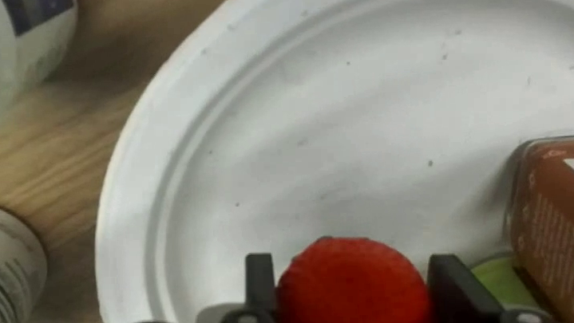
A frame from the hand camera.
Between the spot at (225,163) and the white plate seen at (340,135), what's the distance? 3.8 centimeters
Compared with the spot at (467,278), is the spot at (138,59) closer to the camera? no
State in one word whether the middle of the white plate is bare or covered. Bare
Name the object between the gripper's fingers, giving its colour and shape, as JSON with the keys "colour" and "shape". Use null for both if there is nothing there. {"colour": "red", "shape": "round"}
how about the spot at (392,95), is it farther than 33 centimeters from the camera no
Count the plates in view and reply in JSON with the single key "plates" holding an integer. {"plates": 1}
